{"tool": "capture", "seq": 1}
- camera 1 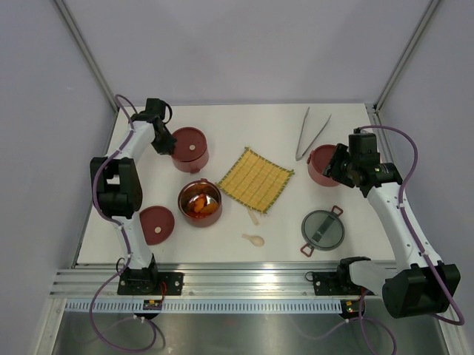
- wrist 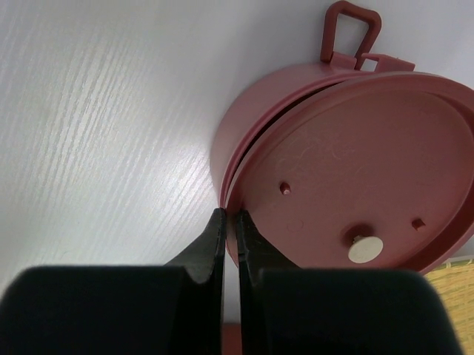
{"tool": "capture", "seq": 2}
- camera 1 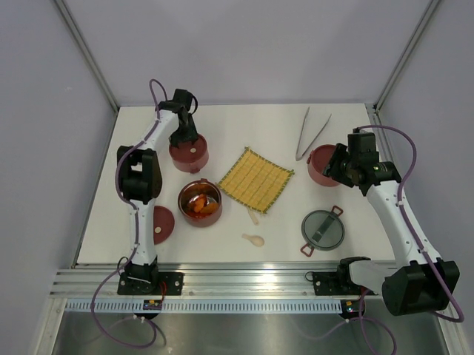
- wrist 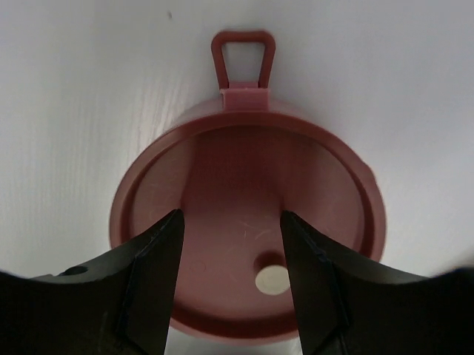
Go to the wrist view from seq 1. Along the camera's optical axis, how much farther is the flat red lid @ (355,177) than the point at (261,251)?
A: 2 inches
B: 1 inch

A: 2 inches

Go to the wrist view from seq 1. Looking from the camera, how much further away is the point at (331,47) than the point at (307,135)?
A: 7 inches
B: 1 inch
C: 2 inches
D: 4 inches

C: 2 inches

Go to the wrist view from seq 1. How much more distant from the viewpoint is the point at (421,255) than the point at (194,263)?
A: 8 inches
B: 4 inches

B: 4 inches

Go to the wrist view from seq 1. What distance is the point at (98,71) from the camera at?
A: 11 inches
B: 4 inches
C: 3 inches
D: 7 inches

D: 7 inches

